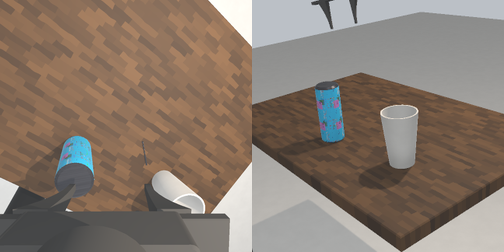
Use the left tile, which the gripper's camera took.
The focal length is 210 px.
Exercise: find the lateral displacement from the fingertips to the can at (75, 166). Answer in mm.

It comes to 53 mm left.

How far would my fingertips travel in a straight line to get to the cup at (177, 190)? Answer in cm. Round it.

24 cm in a straight line.

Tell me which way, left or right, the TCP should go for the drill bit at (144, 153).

right

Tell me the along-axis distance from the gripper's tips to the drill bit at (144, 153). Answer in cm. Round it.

27 cm forward.

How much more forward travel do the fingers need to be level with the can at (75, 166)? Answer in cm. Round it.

Around 11 cm to go.

